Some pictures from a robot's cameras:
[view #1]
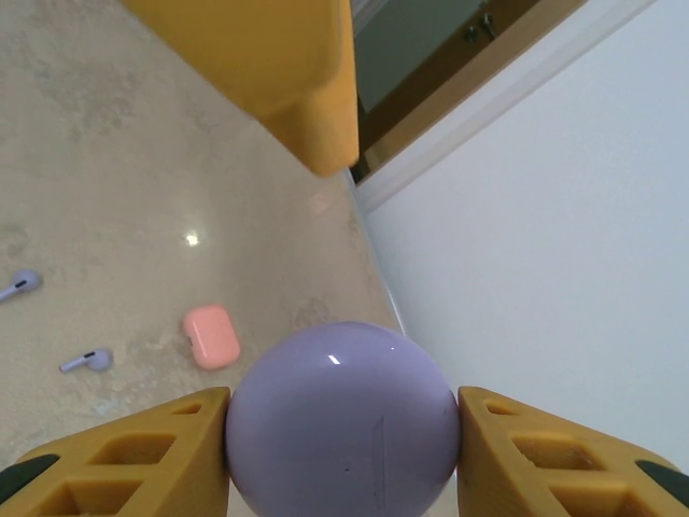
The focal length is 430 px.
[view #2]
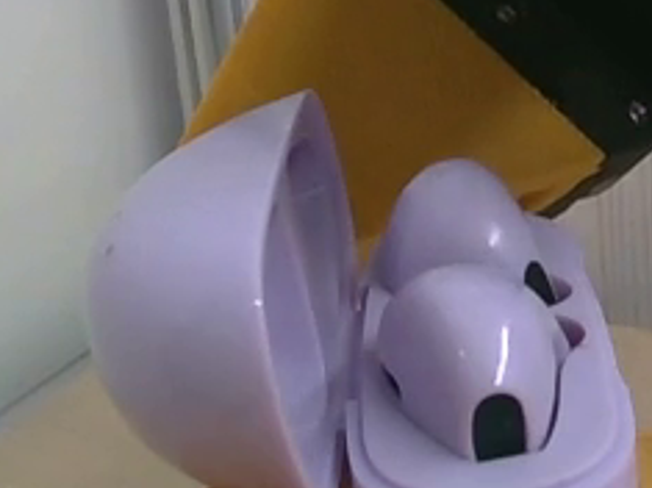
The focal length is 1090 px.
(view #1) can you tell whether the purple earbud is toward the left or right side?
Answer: left
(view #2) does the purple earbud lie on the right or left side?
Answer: right
